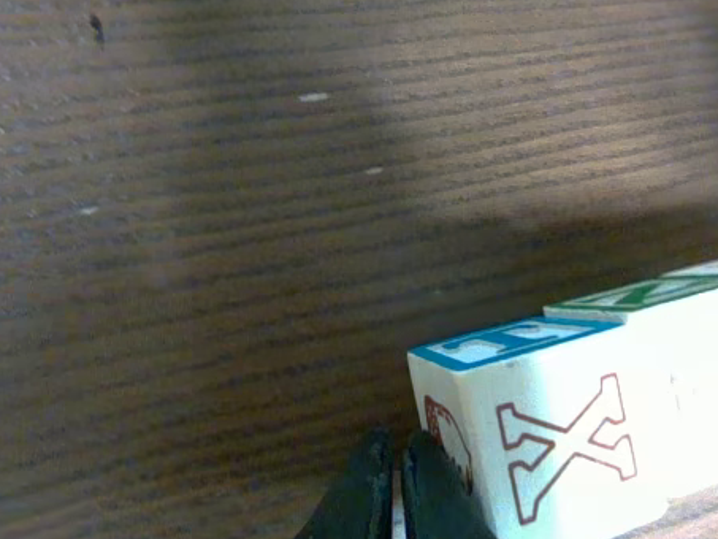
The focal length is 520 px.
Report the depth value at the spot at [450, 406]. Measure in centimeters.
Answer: Its depth is about 8 centimeters.
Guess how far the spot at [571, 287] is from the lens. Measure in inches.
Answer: The depth is 4 inches.
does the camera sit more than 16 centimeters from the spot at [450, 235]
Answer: No.
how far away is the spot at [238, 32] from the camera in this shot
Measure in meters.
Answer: Around 0.10 meters.
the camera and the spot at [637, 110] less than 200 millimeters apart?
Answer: Yes.
